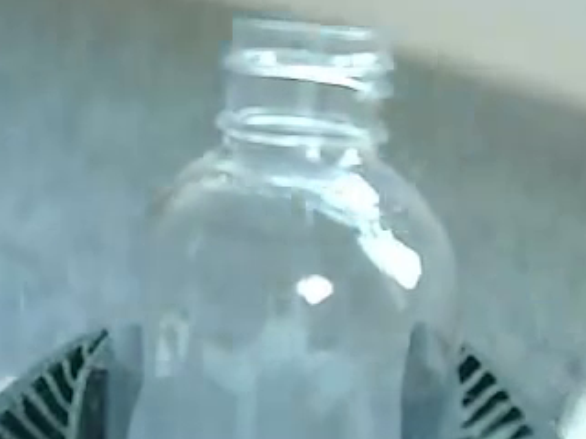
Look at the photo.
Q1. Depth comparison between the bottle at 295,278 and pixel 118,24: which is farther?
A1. pixel 118,24

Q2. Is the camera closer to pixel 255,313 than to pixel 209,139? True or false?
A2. True

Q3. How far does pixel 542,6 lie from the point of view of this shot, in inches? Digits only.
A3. 17.2

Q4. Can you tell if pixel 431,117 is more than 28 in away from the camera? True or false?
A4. False

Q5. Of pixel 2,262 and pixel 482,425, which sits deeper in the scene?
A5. pixel 2,262

